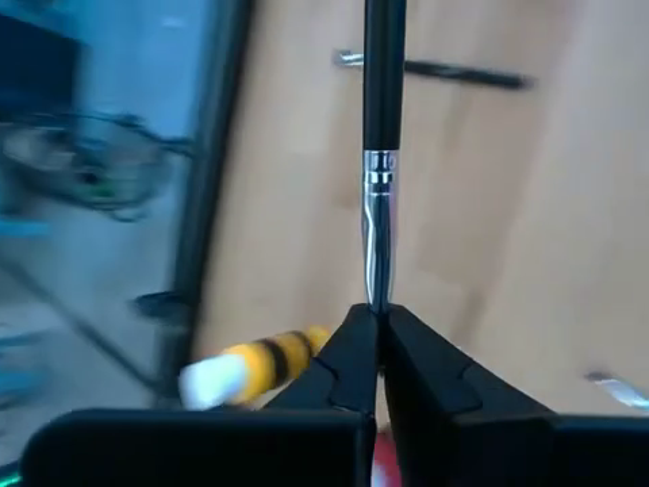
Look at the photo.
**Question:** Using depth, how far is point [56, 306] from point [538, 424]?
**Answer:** 3.043 m

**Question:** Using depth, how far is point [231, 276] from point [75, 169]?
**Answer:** 1.654 m

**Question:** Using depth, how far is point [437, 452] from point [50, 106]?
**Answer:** 2.791 m

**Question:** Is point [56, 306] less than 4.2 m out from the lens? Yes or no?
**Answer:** Yes

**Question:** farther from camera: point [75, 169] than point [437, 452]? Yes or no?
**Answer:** Yes

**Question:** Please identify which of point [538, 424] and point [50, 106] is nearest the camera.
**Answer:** Point [538, 424]

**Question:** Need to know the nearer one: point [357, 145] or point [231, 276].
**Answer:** Point [357, 145]

